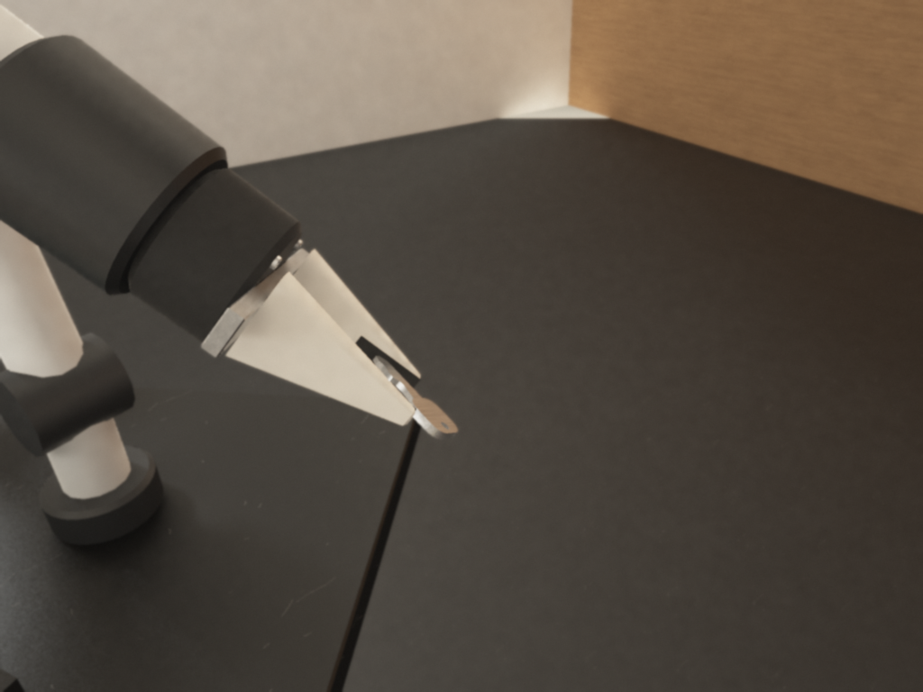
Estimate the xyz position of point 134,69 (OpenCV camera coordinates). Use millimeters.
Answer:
(-1518, -1284, 3323)

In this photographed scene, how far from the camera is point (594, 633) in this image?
4.204 feet

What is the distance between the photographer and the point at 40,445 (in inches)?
19.79

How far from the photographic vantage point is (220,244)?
9.05 inches

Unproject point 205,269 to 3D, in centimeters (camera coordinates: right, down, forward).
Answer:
(-8.2, -2.4, 23.0)

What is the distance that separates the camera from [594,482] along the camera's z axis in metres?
1.61

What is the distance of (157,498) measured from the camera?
588 mm

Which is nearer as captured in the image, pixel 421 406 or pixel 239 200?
pixel 239 200

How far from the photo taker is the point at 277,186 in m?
3.44

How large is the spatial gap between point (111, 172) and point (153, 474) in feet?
1.39

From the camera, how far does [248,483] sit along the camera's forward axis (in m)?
0.62

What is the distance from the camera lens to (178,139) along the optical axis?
231mm

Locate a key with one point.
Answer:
[422,405]

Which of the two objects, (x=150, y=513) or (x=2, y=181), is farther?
(x=150, y=513)

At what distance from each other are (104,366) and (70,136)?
353 millimetres

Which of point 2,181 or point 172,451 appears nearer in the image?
point 2,181

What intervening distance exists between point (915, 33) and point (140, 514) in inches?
126.05

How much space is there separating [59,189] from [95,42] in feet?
11.79
